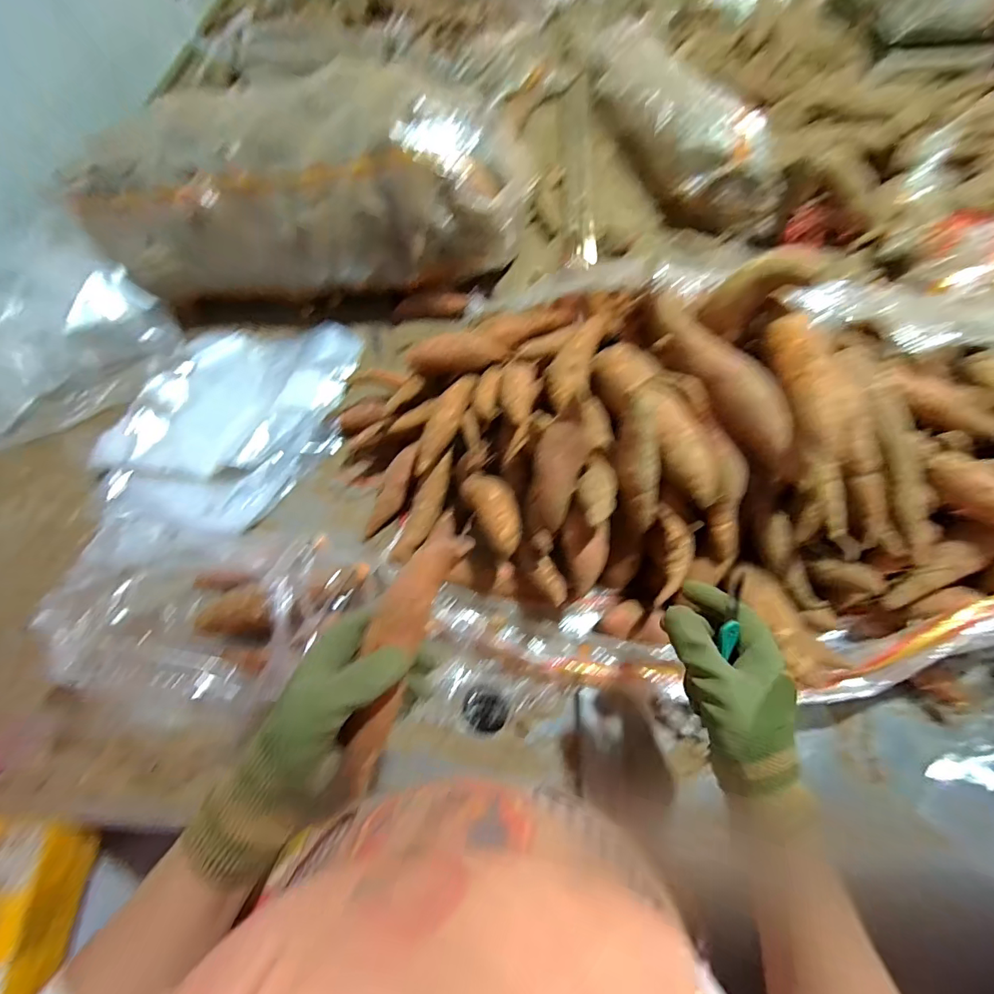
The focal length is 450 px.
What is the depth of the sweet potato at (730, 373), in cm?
44.1
